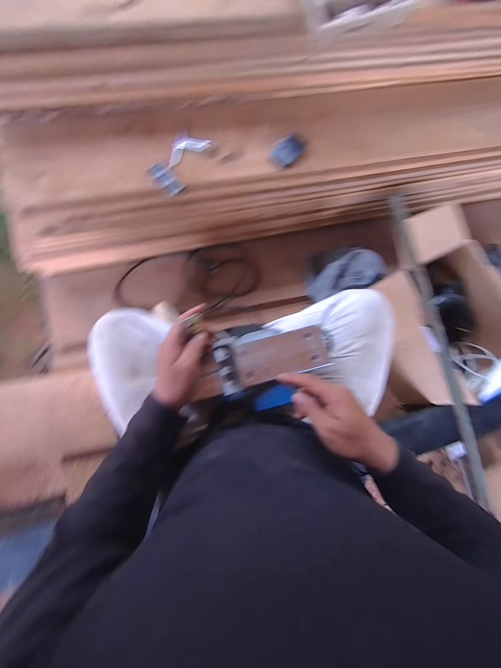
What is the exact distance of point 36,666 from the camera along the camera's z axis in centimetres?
16.4

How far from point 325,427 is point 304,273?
1.698 ft

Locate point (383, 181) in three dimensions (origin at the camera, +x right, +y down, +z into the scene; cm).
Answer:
(34.7, -40.0, 66.9)

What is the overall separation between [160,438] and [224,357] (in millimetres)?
160

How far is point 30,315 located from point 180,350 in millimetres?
1484

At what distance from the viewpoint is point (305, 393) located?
1.115ft

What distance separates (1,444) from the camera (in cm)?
60.2

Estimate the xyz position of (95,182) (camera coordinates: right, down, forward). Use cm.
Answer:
(-30.3, -29.6, 50.0)

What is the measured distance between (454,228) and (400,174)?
0.635 feet

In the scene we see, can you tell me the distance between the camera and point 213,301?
2.316ft

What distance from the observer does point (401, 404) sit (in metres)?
0.72

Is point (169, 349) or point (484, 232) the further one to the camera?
point (484, 232)

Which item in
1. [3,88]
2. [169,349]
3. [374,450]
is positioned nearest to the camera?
[374,450]

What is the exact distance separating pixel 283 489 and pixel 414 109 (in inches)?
35.05

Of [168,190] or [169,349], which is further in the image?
[168,190]

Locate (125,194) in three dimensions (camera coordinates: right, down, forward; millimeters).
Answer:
(-248, -276, 505)

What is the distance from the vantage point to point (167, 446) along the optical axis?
15.21 inches

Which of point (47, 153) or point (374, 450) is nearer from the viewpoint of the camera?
point (374, 450)

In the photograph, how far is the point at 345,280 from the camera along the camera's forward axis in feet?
2.23

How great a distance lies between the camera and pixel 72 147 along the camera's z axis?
0.52m

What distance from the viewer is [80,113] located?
21.05 inches

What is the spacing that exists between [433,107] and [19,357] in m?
1.92

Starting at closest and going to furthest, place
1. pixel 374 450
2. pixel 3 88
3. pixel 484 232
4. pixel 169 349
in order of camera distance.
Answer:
pixel 374 450
pixel 169 349
pixel 3 88
pixel 484 232
